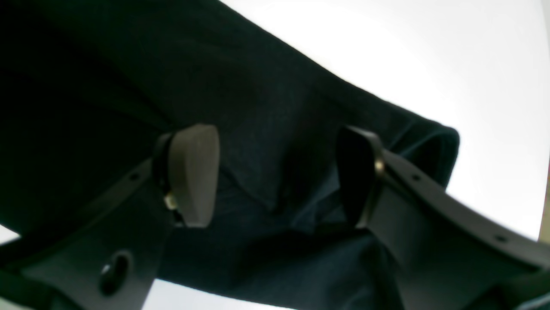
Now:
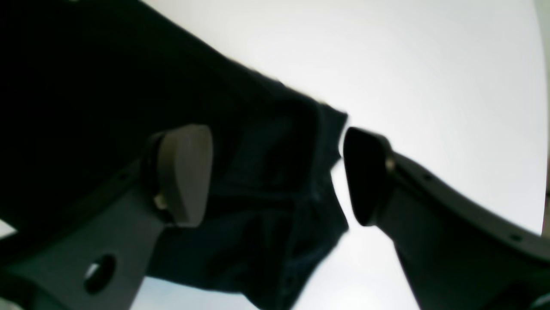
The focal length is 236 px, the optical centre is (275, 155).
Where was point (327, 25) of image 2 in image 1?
[347, 15]
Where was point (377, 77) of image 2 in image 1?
[395, 77]
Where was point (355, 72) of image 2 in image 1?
[373, 70]
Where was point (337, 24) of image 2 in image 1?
[357, 14]
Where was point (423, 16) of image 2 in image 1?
[447, 14]
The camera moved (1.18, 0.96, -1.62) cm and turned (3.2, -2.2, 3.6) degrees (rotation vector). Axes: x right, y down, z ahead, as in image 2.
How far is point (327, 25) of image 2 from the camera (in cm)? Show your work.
Same point in image 1: (347, 15)
Lens distortion: small
Without the rotation = (347, 15) rotated by (-3.2, 2.2, -3.6) degrees = (346, 26)
Parallax in x = 346 − 327 = 19 px
Pixels from centre = 346 − 275 = 71 px
Depth = (focal length × move right − pixels from centre × move ahead) / parallax = (236 × 1.18 − 71 × (-1.62)) / 19 = (278.48 − (-115.02)) / 19 = 393.5 / 19 = 20.7 cm
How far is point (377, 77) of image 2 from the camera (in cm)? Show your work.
Same point in image 1: (395, 77)
Lens distortion: small
Without the rotation = (395, 77) rotated by (-3.2, 2.2, -3.6) degrees = (400, 82)
Parallax in x = 400 − 377 = 23 px
Pixels from centre = 400 − 275 = 125 px
Depth = (focal length × move right − pixels from centre × move ahead) / parallax = (236 × 1.18 − 125 × (-1.62)) / 23 = (278.48 − (-202.5)) / 23 = 480.98 / 23 = 20.9 cm
